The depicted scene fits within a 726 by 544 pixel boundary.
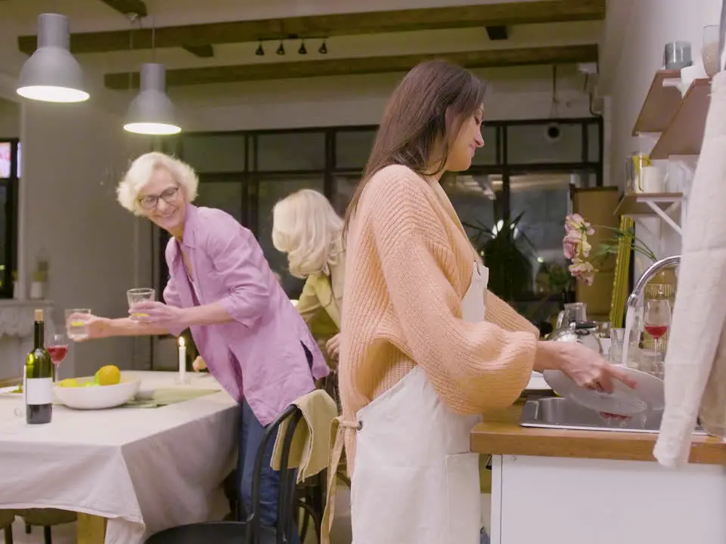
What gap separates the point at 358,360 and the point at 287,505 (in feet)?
3.56

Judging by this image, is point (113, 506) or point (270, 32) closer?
point (113, 506)

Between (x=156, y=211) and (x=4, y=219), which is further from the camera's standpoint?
(x=4, y=219)

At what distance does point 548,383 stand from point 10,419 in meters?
1.66

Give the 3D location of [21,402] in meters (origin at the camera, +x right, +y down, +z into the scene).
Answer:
(-1.16, 0.44, 2.91)

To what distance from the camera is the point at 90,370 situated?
7.95 metres

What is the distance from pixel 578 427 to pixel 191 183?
5.73 feet

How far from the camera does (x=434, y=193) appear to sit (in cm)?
149

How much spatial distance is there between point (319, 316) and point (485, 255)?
12.6ft

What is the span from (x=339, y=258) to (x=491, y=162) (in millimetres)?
5321

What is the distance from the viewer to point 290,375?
105 inches

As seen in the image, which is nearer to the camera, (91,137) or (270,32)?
(270,32)

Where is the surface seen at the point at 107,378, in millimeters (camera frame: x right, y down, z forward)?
(-845, 355, 2815)

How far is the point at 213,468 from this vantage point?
270 centimetres

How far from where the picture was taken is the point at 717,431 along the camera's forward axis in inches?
34.3

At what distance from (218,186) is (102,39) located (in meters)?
2.55

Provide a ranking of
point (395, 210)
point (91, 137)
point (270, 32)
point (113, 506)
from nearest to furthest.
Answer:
point (395, 210) → point (113, 506) → point (270, 32) → point (91, 137)

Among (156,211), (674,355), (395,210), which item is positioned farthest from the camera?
(156,211)

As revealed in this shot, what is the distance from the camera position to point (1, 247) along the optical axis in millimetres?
6807

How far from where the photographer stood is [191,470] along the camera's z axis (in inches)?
99.9

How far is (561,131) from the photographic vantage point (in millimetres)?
8389

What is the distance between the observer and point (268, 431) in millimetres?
2181

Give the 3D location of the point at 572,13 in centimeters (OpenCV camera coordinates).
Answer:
(152, -187, 599)
